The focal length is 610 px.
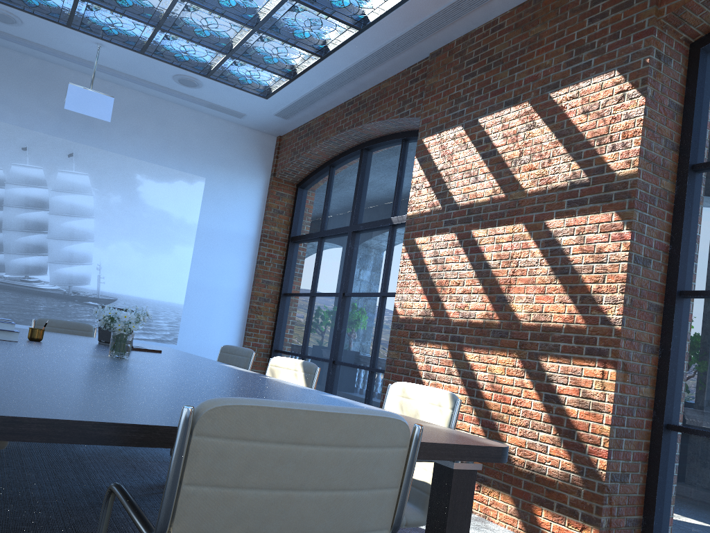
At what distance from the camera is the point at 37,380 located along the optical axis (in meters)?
1.88

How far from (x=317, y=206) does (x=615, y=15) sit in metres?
5.13

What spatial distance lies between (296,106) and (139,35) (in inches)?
80.9

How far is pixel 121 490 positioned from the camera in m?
1.44

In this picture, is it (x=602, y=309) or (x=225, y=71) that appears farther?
(x=225, y=71)

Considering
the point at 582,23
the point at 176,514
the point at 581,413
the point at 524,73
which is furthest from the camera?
the point at 524,73

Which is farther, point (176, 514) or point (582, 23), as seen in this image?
point (582, 23)

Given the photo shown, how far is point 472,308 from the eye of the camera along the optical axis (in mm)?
4836

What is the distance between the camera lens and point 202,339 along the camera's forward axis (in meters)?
8.59

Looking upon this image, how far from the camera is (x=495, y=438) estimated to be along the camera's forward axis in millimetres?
4390

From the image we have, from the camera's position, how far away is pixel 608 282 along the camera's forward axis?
382 cm

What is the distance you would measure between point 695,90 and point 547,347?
191cm

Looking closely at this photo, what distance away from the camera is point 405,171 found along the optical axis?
272 inches

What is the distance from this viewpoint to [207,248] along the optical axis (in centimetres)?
863

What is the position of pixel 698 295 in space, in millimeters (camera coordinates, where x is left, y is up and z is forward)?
(-2106, -30, 3767)

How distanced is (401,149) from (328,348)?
2580 millimetres

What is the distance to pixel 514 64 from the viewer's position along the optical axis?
4.92 meters

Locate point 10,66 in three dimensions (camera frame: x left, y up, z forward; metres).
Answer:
(4.15, 2.70, 7.40)

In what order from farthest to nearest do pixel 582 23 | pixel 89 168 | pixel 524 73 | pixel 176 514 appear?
pixel 89 168, pixel 524 73, pixel 582 23, pixel 176 514

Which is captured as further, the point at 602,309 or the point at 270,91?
the point at 270,91

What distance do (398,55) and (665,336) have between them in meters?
3.81

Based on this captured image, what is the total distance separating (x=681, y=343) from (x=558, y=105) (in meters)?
1.86

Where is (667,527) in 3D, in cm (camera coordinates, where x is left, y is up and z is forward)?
(-189, -143, 372)
